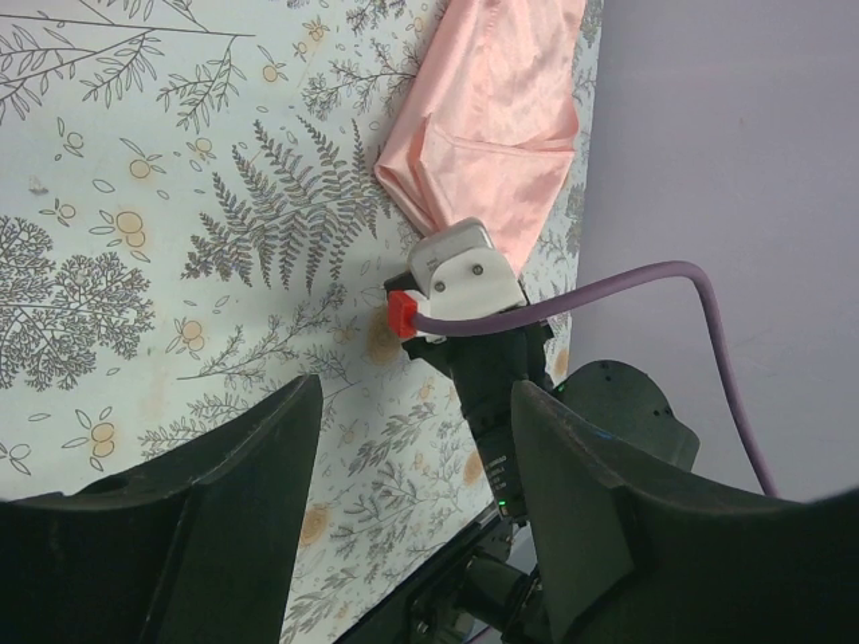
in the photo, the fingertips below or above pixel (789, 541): above
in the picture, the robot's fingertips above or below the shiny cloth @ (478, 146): below
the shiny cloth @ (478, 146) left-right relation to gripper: right
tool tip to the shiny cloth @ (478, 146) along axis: 30.9 centimeters
